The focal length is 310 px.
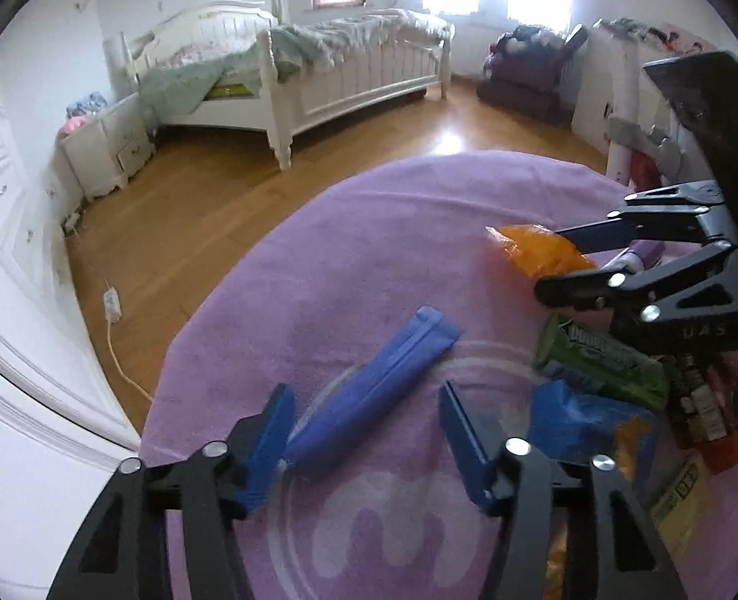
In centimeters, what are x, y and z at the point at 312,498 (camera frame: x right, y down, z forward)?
(-2.1, 7.5, 9.7)

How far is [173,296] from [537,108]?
2.847 metres

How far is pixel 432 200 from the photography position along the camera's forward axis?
20.4 cm

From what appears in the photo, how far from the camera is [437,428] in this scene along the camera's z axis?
4.60 inches

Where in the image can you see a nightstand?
[105, 145]

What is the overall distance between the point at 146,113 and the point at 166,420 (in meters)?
2.846

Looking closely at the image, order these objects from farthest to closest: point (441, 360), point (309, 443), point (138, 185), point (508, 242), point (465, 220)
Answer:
point (138, 185)
point (465, 220)
point (508, 242)
point (441, 360)
point (309, 443)

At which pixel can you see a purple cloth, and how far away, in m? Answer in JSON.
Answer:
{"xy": [354, 240], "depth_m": 0.178}

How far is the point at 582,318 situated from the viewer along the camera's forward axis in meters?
0.148

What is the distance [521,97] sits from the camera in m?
1.972

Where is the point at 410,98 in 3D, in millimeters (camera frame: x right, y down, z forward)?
(336, -1626, 2084)

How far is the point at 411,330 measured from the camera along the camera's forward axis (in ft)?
0.455

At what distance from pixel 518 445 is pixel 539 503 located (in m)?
0.022

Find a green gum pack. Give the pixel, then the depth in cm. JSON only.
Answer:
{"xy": [599, 364], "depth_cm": 11.0}

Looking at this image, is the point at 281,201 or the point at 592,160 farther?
the point at 592,160

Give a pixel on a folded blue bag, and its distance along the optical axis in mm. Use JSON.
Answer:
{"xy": [374, 384], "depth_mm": 120}

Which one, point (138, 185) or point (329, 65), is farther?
point (138, 185)

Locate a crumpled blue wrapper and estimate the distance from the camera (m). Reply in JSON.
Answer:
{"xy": [579, 424], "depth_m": 0.091}

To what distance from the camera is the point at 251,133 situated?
1.736 metres

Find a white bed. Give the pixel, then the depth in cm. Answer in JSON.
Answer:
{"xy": [324, 75], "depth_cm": 121.7}

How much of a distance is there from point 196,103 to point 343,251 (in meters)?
2.061

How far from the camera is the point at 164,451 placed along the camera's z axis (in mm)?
101

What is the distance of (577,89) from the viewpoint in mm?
1848
